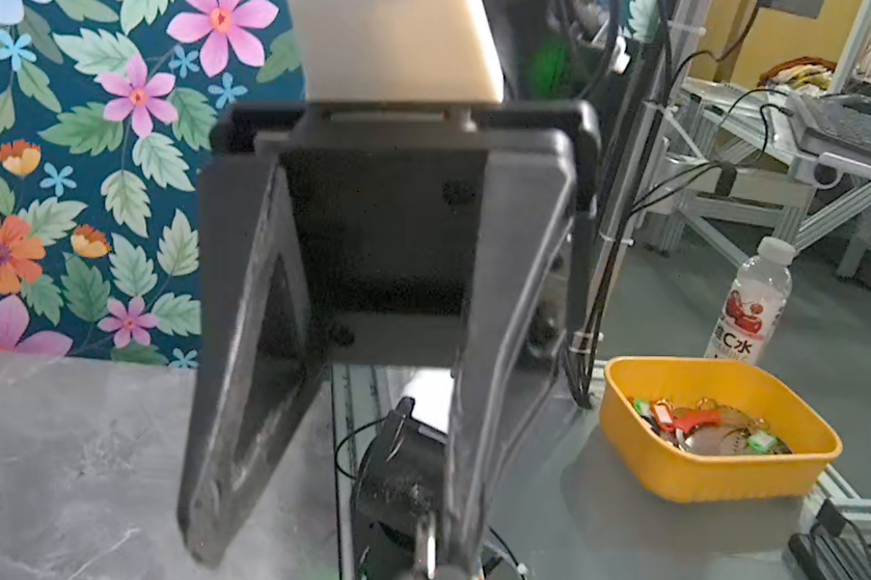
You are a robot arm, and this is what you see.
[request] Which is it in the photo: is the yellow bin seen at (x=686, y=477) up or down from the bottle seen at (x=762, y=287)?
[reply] down
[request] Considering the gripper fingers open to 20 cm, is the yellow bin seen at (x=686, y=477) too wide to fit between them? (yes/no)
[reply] yes
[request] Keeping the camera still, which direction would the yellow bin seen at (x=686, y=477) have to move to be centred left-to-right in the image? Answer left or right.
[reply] left
